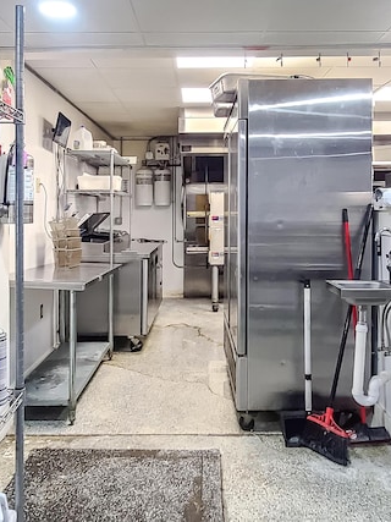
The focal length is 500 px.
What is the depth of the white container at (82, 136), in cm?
512.5
